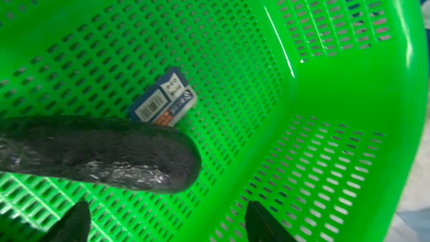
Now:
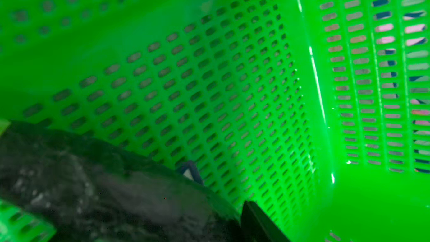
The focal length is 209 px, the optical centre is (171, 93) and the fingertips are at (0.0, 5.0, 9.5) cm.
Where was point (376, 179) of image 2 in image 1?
[322, 66]
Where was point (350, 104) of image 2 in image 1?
[289, 12]
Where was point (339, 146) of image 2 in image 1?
[292, 49]
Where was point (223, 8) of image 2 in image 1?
out of view
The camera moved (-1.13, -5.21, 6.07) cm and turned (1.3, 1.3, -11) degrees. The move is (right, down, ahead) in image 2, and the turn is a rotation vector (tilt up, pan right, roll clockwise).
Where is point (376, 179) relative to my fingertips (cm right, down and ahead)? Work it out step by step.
In image 1: (322, 66)
Lens distortion: small, but non-square pixels can throw off triangulation
Depth ≈ 16.7 cm
Right of the camera ≈ 16.5 cm
Down from the camera ≈ 6.4 cm
From the fingertips = (right, down, depth) - fingertips = (16.5, 6.4, 16.7) - (0.0, 5.0, 9.5) = (16.5, 1.4, 7.2) cm
Is that point where the fingertips would close? no
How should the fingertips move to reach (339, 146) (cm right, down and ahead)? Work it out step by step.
In image 1: (292, 49)
Lens distortion: small, but non-square pixels can throw off triangulation
Depth ≈ 18.0 cm
Right of the camera ≈ 14.6 cm
Down from the camera ≈ 4.2 cm
From the fingertips = (right, down, depth) - fingertips = (14.6, 4.2, 18.0) - (0.0, 5.0, 9.5) = (14.6, -0.8, 8.5) cm
Is that point where the fingertips would close? no
